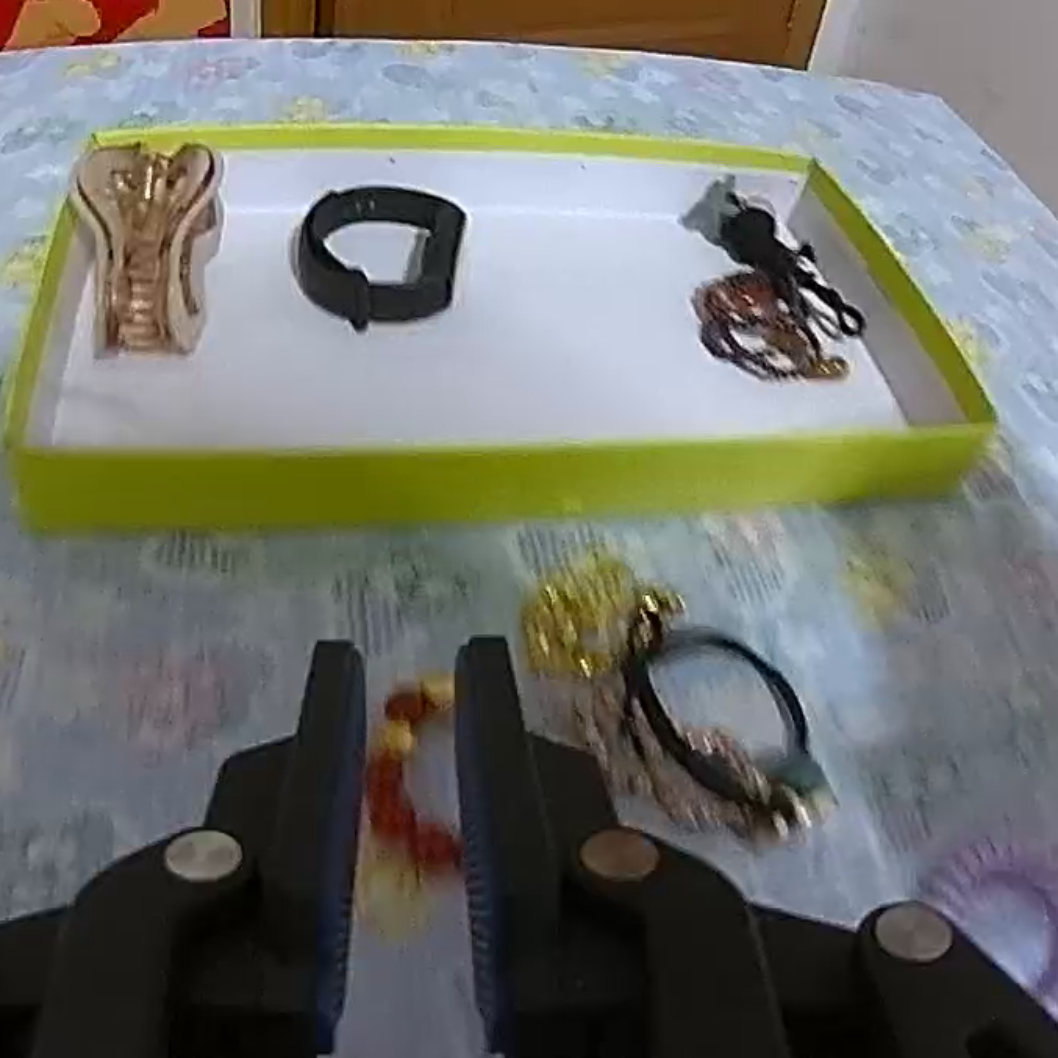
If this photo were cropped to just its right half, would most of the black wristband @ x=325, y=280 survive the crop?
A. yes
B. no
B
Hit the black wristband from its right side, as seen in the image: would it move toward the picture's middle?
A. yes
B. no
B
